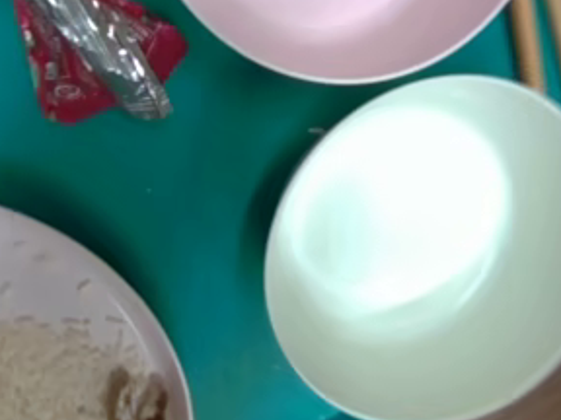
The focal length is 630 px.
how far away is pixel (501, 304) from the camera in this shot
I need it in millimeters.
241 mm
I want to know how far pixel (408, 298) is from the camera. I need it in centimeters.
25.4 cm
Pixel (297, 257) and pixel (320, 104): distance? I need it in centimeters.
5.6 cm
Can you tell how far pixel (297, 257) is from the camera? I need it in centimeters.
23.2 cm
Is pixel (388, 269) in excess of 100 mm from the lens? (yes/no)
Yes
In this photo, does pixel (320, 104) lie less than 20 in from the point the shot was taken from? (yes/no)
Yes
